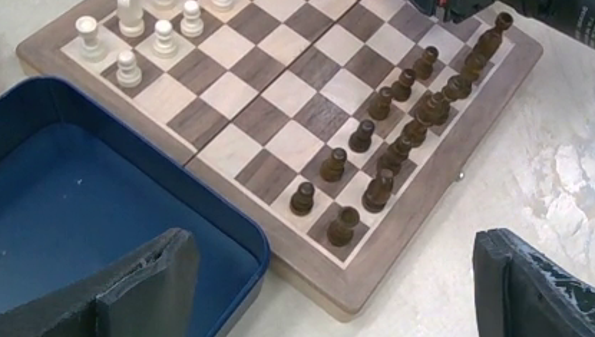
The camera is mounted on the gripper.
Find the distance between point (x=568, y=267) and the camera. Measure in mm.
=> Around 436 mm
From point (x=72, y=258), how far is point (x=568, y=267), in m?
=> Around 0.337 m
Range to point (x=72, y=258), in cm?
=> Around 39.5 cm
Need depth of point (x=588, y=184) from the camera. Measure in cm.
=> Around 47.1 cm
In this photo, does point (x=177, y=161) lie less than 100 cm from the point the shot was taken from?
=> Yes
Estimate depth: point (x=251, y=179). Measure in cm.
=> Around 40.7 cm
